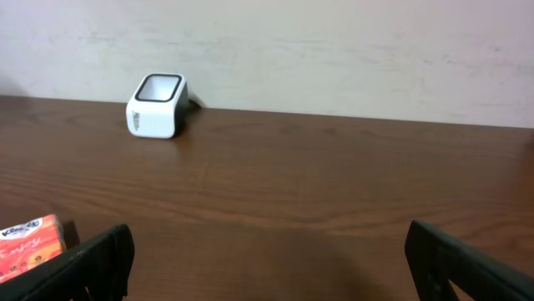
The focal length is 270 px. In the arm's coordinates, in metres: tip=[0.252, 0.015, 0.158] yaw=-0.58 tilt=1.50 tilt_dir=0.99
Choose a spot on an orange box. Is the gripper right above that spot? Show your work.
Orange box: pixel (32, 243)
Spot straight below the gripper: below the picture
Gap right in the picture ≈ -0.219 m
Gap up in the picture ≈ 0.111 m
Picture right, in the arm's axes = (cos(yaw), sin(yaw)) = (cos(-0.58), sin(-0.58)) = (0.836, -0.548)
Picture up, in the arm's axes = (-sin(yaw), cos(yaw)) = (0.548, 0.836)
Move = gap right * picture right + gap up * picture up = -0.219 * (0.836, -0.548) + 0.111 * (0.548, 0.836) = (-0.122, 0.213) m
New position = tip + move = (0.252, 0.015) + (-0.122, 0.213) = (0.130, 0.228) m
Distance to move = sqrt((-0.122)^2 + 0.213^2) = 0.245 m
Lined up (within 0.02 m)? 0.245 >= 0.02, so no
